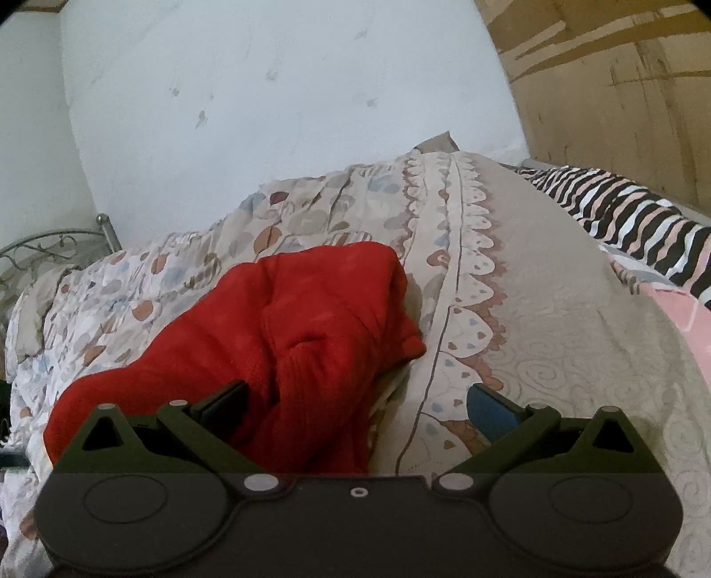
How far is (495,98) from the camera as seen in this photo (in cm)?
113.9

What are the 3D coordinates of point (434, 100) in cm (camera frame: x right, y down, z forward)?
(32.3, -87.3, 119.2)

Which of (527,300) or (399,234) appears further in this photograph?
(399,234)

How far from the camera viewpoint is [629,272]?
0.221 meters

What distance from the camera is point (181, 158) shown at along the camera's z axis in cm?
141.9

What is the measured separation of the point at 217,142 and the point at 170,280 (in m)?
1.105

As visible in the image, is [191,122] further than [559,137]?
Yes

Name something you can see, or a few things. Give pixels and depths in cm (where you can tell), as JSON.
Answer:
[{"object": "pale wall", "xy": [289, 89], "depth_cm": 123.2}, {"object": "striped cloth", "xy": [631, 222], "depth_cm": 30.2}, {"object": "small red knit garment", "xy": [276, 338], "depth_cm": 13.8}, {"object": "metal bedframe", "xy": [53, 240]}, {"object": "patterned bedspread", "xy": [556, 338], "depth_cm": 17.0}]

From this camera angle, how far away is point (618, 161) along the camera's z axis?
59.9 centimetres

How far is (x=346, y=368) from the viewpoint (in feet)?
0.413

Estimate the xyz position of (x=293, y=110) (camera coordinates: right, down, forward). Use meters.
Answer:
(-0.292, -0.872, 1.279)

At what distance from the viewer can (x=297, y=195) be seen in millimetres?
654

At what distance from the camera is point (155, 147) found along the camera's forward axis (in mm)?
1396

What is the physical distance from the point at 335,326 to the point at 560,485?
0.104 m

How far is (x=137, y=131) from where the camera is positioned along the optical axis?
4.439 ft

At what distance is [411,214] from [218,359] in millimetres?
401

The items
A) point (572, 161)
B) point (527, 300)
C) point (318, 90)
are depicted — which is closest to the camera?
point (527, 300)

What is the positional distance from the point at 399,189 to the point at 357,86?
3.276 ft
